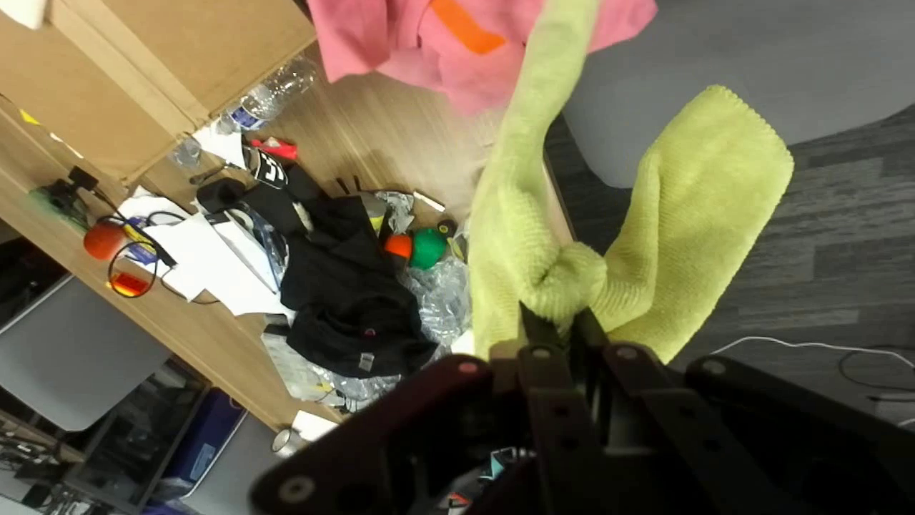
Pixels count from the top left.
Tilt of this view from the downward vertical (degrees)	49°
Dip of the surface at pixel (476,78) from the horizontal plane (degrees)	6°
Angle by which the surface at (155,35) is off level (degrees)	0°
